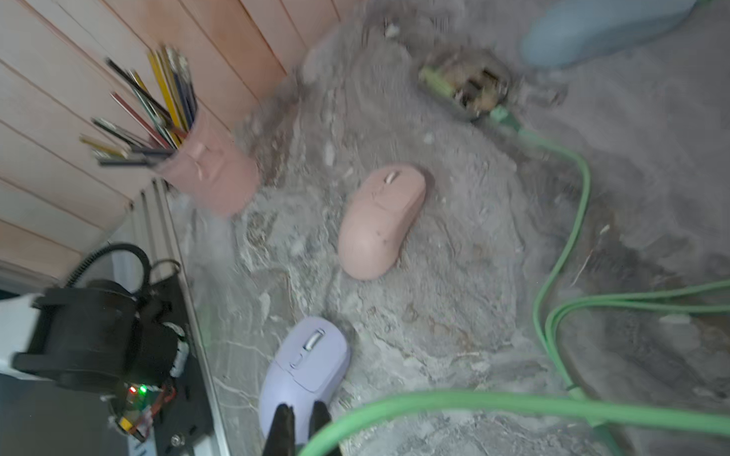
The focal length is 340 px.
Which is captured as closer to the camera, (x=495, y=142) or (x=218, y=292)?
(x=495, y=142)

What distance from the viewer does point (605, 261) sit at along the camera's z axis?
26.3 cm

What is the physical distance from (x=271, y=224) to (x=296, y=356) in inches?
6.60

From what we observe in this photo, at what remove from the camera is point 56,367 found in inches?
8.59

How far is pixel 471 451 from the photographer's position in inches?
9.51

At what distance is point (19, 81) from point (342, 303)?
488mm

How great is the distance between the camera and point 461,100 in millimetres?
356

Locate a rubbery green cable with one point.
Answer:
[464, 399]

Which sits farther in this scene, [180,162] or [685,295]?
[180,162]

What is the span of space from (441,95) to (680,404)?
285 mm

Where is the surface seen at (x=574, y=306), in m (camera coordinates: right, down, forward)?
(0.137, 0.050, 0.257)

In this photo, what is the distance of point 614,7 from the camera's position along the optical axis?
1.003 ft

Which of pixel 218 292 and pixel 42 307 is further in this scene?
pixel 218 292

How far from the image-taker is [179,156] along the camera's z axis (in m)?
0.334

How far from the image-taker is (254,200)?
0.420 meters

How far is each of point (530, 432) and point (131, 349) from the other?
31.0 centimetres

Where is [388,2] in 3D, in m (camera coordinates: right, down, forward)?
(0.026, -0.287, 0.473)

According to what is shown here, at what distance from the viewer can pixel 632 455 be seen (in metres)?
0.220
